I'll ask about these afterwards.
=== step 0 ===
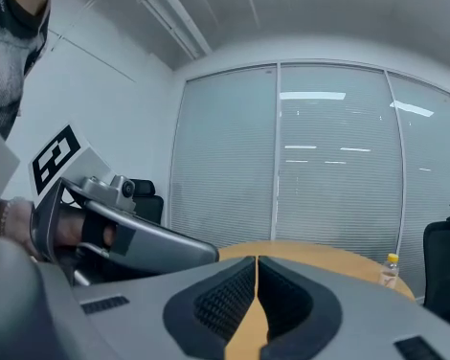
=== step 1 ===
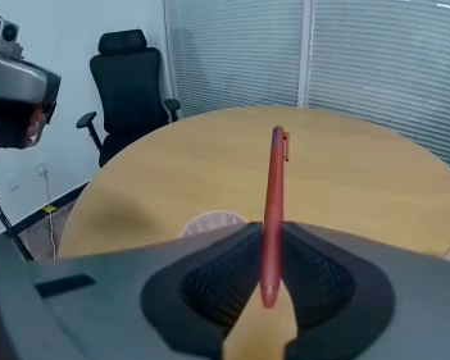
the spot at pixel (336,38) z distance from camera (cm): 54.8
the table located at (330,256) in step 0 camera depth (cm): 64.2
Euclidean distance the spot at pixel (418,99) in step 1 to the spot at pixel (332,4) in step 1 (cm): 52.8
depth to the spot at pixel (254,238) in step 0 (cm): 114.1
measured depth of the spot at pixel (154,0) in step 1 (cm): 106.4
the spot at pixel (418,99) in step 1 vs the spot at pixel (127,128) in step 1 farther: spot at pixel (127,128) in step 1
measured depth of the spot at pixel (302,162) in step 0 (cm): 103.2
